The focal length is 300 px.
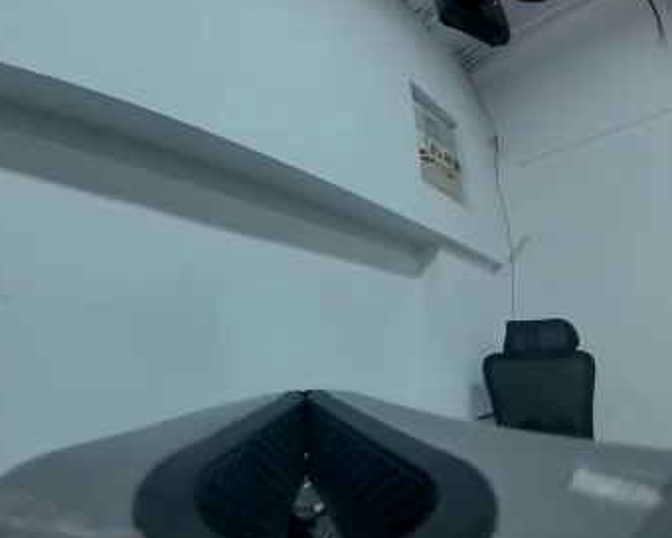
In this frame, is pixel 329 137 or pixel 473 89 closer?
pixel 329 137

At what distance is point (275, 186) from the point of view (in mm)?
807

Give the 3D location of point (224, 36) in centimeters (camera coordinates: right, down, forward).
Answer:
(-27.5, -59.8, 59.2)

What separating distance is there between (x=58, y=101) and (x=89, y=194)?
0.217 meters

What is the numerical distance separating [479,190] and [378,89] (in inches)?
32.17

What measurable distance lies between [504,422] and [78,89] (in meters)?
1.624

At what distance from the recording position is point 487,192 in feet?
5.182

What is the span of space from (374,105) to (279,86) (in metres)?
0.413

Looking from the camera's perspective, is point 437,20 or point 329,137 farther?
point 437,20

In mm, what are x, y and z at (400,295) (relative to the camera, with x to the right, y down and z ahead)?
(253, 107, 1177)

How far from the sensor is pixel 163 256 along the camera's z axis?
612 mm

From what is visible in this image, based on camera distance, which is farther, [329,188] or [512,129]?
[512,129]

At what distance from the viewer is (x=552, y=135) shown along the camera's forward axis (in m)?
1.469

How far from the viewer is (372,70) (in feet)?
3.328

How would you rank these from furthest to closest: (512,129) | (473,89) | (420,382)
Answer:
(473,89), (512,129), (420,382)

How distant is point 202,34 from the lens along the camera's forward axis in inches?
21.72

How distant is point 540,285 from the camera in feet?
4.898

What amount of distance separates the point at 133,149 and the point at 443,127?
1.436m

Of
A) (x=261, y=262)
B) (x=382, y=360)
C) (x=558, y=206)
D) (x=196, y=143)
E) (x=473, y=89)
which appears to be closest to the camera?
(x=196, y=143)

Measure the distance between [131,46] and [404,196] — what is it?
0.899m

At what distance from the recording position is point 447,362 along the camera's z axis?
117.3 centimetres

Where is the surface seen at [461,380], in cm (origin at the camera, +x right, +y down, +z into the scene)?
(53.7, 47.8, 122.2)

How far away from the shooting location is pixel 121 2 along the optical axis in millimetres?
411
